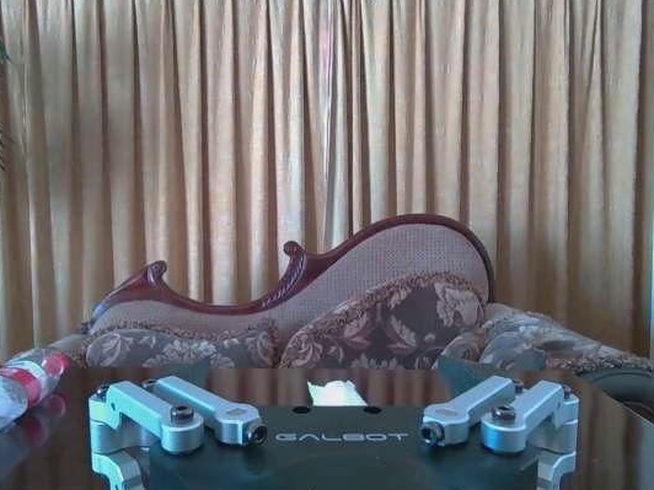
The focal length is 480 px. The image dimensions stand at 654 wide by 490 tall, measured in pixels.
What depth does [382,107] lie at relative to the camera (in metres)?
2.52

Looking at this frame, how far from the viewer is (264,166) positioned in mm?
2486

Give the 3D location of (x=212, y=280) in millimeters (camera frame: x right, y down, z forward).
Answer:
(-611, 189, 2530)

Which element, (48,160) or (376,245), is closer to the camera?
(376,245)

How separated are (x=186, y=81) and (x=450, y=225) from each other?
1.53m

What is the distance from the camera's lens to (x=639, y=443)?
0.54 m

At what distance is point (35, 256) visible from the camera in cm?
247.4

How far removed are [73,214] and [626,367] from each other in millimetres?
2507

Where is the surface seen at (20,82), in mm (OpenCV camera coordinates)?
(-1615, -857, 2447)

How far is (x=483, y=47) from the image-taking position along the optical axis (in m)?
2.51

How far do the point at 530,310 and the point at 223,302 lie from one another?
5.255ft

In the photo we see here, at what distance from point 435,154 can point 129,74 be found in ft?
5.41

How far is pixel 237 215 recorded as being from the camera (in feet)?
8.18

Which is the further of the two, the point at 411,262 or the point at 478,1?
the point at 478,1

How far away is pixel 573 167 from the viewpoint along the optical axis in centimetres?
254.2

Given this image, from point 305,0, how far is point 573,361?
6.942ft

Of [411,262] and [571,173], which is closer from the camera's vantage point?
[411,262]

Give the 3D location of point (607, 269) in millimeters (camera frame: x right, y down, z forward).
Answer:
(1459, 129, 2558)

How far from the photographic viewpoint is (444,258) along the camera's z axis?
1904 mm

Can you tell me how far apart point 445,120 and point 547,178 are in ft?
1.99

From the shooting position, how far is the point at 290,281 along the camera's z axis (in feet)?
6.49
